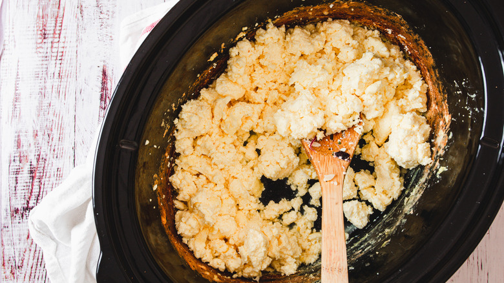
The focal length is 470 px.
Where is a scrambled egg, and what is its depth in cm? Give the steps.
Pixel: (271, 142)
Opposite edges: (183, 241), (397, 47)
Span in the image = √((397 − 183)² + (241 − 47)²) = 289 px
Physical span ≈ 24.0 cm
Depth = focal length × physical span / span in the image = 470 × 24.0 / 289 = 39.0 cm
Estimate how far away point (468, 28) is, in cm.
35.2
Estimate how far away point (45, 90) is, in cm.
44.9
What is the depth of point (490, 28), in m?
0.349
